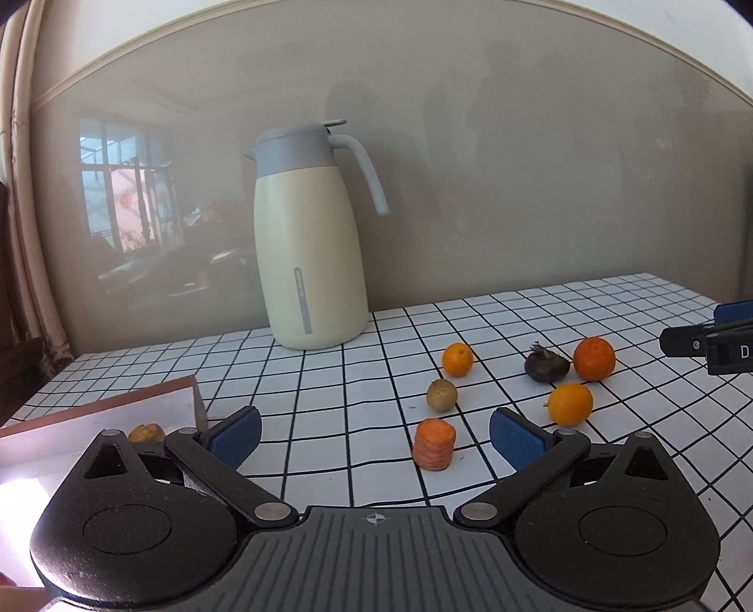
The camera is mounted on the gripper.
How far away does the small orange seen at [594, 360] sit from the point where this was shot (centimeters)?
Roughly 27.5 cm.
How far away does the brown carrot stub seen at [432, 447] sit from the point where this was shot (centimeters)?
I'd say 22.1 cm.
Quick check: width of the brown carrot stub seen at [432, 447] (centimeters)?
About 2.7 cm across.
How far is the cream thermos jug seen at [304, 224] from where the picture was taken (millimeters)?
Maybe 381 mm.
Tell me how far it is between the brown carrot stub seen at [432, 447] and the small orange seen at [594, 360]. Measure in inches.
Straight line: 7.0 in.
